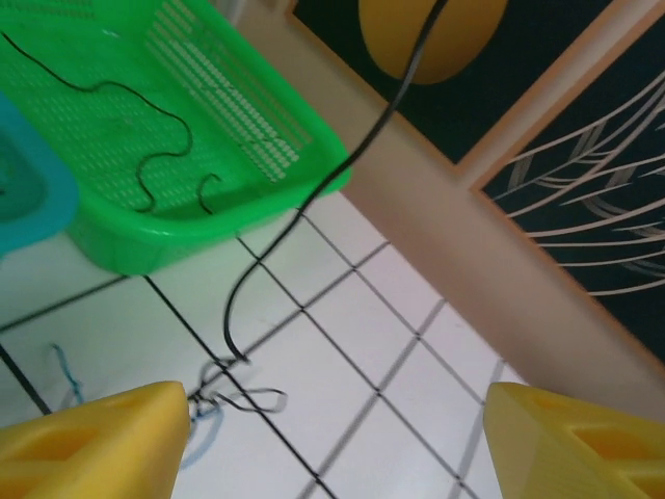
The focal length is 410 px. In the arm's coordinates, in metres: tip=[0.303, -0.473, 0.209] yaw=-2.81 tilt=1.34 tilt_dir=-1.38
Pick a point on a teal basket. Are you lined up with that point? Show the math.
Teal basket: at (37, 186)
Going straight down, the gripper lands: below the picture
Offset right in the picture: about -0.112 m
Offset up in the picture: about 0.119 m
Picture right, in the arm's axes = (cos(yaw), sin(yaw)) = (cos(-2.81), sin(-2.81)) = (-0.946, -0.326)
Picture up, in the arm's axes = (-sin(yaw), cos(yaw)) = (0.326, -0.946)
Move = offset right * picture right + offset up * picture up = -0.112 * (-0.946, -0.326) + 0.119 * (0.326, -0.946) = (0.145, -0.076) m
Target = tip + move = (0.303, -0.473) + (0.145, -0.076) = (0.448, -0.549) m
Length of the move = sqrt(0.145^2 + (-0.076)^2) = 0.164 m
Lined up (within 0.02 m)? 0.164 >= 0.02, so no
